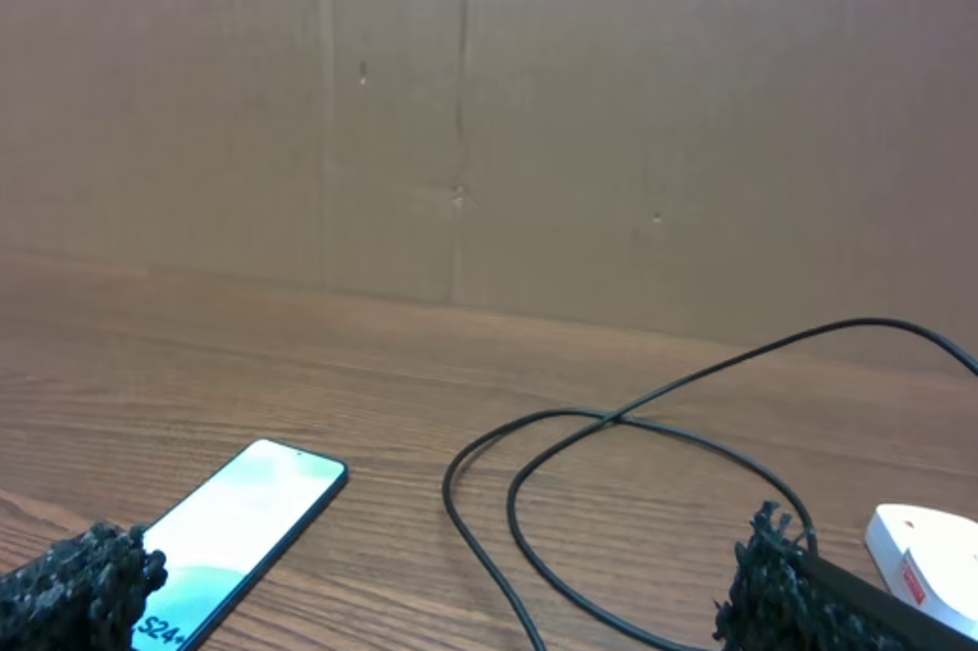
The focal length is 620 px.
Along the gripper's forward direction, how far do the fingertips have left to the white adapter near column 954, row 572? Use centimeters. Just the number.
13.1
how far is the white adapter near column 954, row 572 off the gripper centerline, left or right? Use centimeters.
right 22.6
